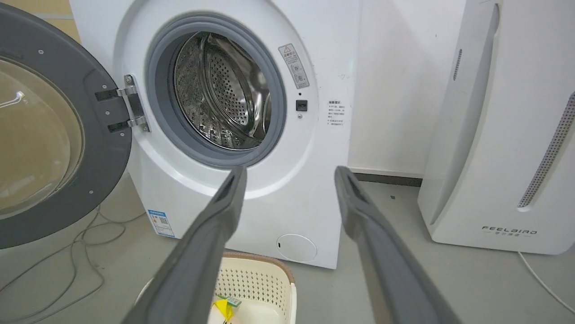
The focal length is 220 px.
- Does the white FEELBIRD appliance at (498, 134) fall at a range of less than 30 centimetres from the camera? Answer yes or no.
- no
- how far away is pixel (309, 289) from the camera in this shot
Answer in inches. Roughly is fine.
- 23 inches from the camera.
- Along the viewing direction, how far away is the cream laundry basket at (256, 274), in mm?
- I'd estimate 533 millimetres.
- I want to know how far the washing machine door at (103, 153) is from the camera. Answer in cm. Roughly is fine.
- It's about 50 centimetres away.
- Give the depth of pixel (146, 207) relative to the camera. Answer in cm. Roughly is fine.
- 69 centimetres, roughly.
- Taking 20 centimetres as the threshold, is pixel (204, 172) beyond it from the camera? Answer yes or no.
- yes
